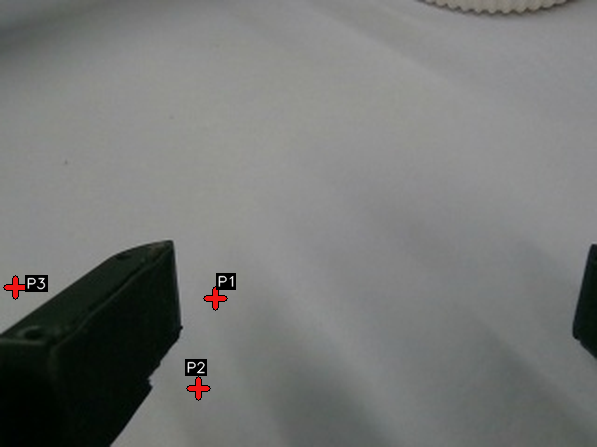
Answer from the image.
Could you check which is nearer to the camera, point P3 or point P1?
Point P1.

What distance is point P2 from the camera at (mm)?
Around 122 mm.

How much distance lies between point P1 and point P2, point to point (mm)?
Around 29 mm.

